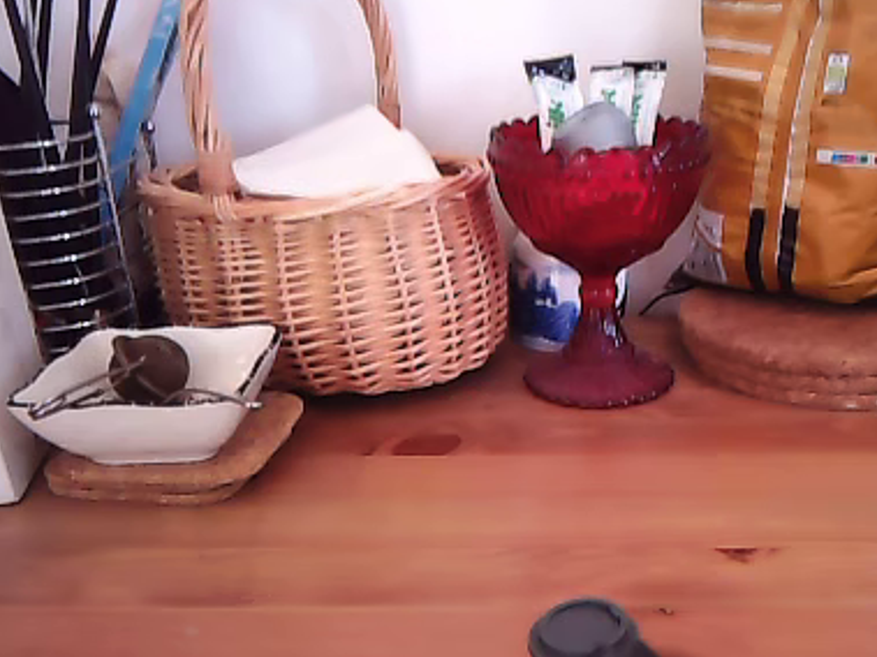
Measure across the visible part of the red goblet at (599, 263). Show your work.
Physical span ≈ 16.0 cm
Opposite edges: (599, 153), (599, 405)
Span in pixels = 405 - 153 = 252 px
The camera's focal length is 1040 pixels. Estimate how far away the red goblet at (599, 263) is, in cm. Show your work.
Depth = focal length × physical span / span in pixels = 1040 × 16.0 / 252 = 66.0 cm
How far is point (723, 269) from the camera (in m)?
0.761
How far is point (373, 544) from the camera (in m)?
0.527
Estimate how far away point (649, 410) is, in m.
0.667
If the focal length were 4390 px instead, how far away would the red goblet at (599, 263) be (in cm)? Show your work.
Depth = focal length × physical span / span in pixels = 4390 × 16.0 / 252 = 278.7 cm
